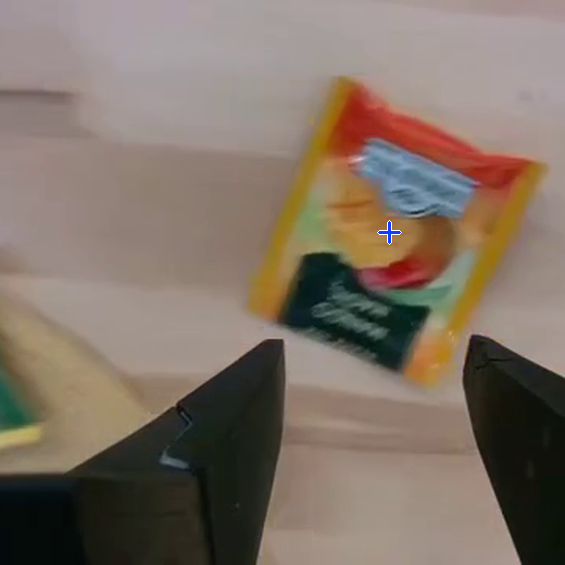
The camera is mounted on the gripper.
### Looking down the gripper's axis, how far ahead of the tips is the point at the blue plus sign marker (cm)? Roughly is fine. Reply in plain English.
It's 5 cm.

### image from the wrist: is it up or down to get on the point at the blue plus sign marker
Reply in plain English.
Up from the camera's view.

